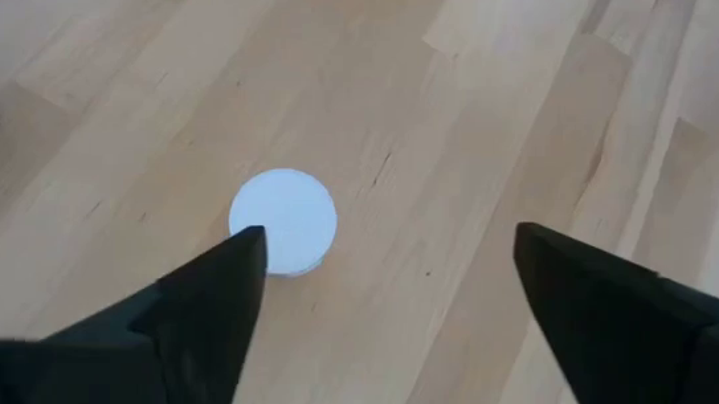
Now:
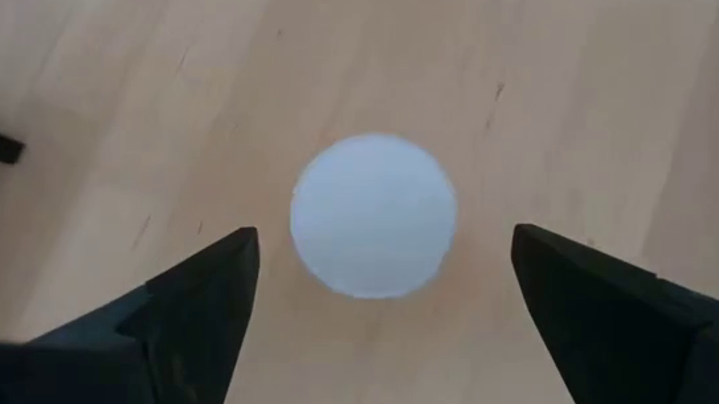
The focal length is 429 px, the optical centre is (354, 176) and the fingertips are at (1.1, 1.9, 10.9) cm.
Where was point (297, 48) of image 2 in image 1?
[251, 94]
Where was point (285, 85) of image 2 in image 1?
[236, 120]
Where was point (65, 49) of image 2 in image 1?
[54, 54]
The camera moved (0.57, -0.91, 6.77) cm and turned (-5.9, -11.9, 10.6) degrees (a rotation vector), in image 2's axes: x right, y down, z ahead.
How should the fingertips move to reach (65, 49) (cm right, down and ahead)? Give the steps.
Same point in image 1: (54, 54)
Lens distortion: small
Without the rotation = (54, 54) rotated by (5.9, 11.9, -10.6) degrees = (146, 67)
Disparity in x = 146 − 65 = 81 px
Pixels from centre = 146 − 354 = -208 px
Depth = (focal length × move right − pixels from centre × move ahead) ÷ disparity = (429 × 0.57 − (-208) × 6.77) ÷ 81 = (244.53 − (-1408.16)) ÷ 81 = 1652.69 ÷ 81 = 20.4 cm
Right of the camera ≈ -13.9 cm
Down from the camera ≈ -6.2 cm
Offset = (right, down, depth) − fingertips = (-13.9, -6.2, 20.4) − (1.1, 1.9, 10.9) = (-15.0, -8.1, 9.5) cm
Between the fingers? no
